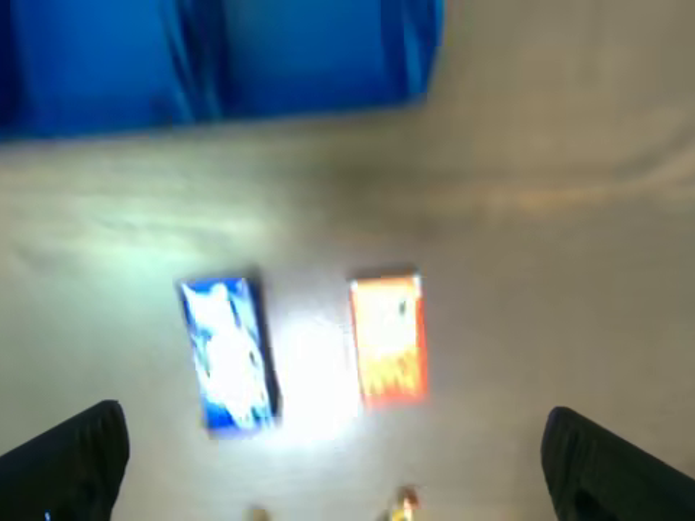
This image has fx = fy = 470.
**Does the camera see the point at 238,379 from a shorter distance than the point at 685,42?
(a) Yes (b) No**
a

**I'd like the distance from the camera to the point at 498,102.
(a) 25 centimetres (b) 17 centimetres (c) 12 centimetres (d) 8 centimetres**
a

**Quick one: depth of the point at 556,123?
(a) 52 centimetres (b) 26 centimetres**
b

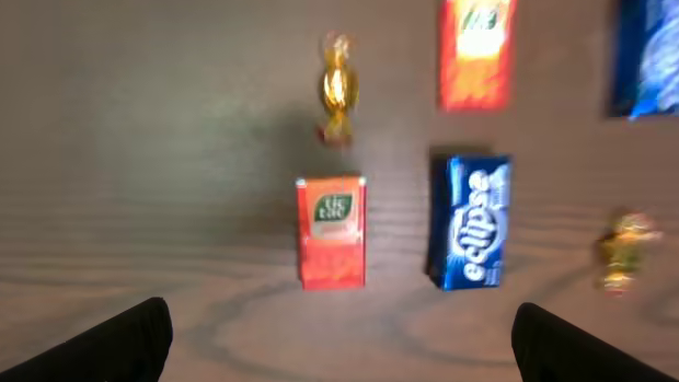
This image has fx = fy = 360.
**Does the camera see the point at 117,250 from a shorter distance than the point at 92,365?
(a) Yes (b) No**
b

**I'd like the distance from the camera to the point at 226,303.
(a) 20 centimetres (b) 13 centimetres (c) 31 centimetres (d) 9 centimetres**
a

**Quick one: depth of the point at 423,29?
(a) 6 centimetres (b) 13 centimetres (c) 20 centimetres (d) 8 centimetres**
c

